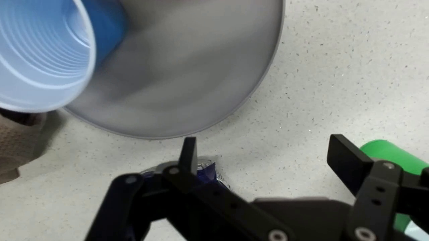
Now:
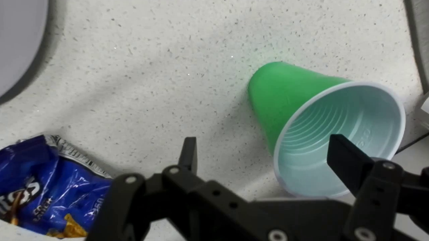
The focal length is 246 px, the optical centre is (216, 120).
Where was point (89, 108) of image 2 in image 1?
[241, 147]
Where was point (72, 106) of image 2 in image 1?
[230, 144]
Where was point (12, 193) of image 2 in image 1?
hidden
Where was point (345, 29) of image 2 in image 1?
out of view
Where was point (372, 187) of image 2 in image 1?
on the gripper
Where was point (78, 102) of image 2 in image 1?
[236, 142]
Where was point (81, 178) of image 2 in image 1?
hidden
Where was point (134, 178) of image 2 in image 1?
on the gripper
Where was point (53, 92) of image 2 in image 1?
[223, 132]
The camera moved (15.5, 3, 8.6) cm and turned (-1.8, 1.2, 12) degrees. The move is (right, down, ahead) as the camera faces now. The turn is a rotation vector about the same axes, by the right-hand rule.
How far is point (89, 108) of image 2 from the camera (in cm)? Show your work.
Same point in image 1: (241, 147)
Lens distortion: small
Without the rotation = (241, 147) rotated by (1.8, -1.2, -12) degrees = (240, 134)
Disparity in x = 240 − 89 = 151 px
Pixels from centre = 240 − 216 = 24 px
Depth = (focal length × move right − pixels from centre × move ahead) / disparity = (246 × 15.5 − 24 × 8.6) / 151 = (3813 − 206.4) / 151 = 3606.6 / 151 = 23.9 cm
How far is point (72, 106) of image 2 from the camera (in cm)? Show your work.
Same point in image 1: (230, 144)
Lens distortion: small
Without the rotation = (230, 144) rotated by (1.8, -1.2, -12) degrees = (229, 133)
Disparity in x = 229 − 72 = 157 px
Pixels from centre = 229 − 216 = 13 px
Depth = (focal length × move right − pixels from centre × move ahead) / disparity = (246 × 15.5 − 13 × 8.6) / 157 = (3813 − 111.8) / 157 = 3701.2 / 157 = 23.6 cm
